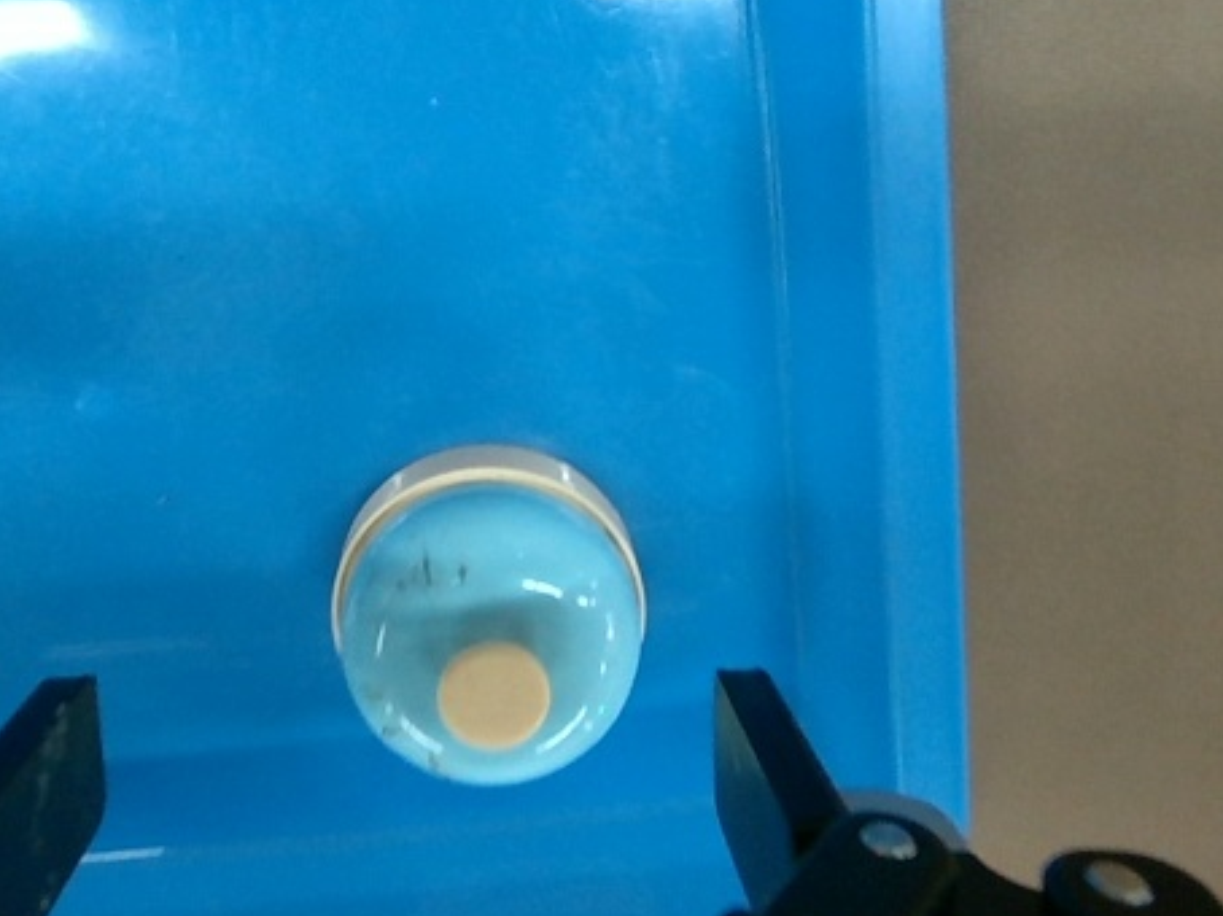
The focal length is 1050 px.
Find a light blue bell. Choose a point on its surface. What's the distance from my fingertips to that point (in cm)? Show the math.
Where the fingertips would meet: at (406, 690), depth ≈ 16.4 cm
Light blue bell: at (488, 610), depth ≈ 18.8 cm
Ahead = object depth - fingertip depth = 18.8 - 16.4 = 2.4 cm
Right of the fingertips ≈ 1.3 cm
Down from the fingertips ≈ -0.6 cm
Total distance = sqrt(ahead^2 + right^2 + down^2) = sqrt(2.4^2 + 1.3^2 + (-0.6)^2) = 2.8 cm
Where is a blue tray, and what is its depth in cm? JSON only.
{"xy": [14, 200], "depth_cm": 21.0}
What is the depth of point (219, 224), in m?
0.211
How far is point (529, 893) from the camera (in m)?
0.222
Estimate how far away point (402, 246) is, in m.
0.211
